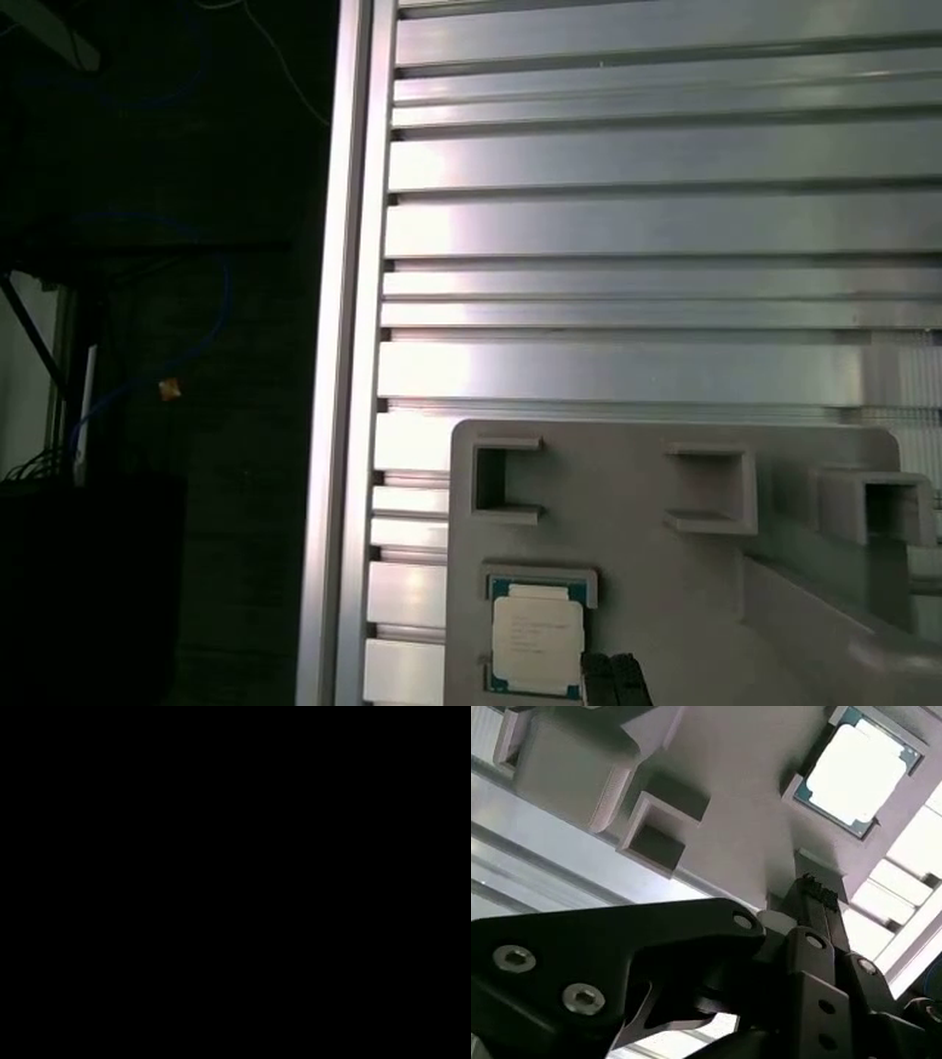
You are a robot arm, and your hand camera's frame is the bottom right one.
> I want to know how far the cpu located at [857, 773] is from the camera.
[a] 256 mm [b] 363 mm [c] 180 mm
a
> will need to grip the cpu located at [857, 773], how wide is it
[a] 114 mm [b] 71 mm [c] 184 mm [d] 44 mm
d
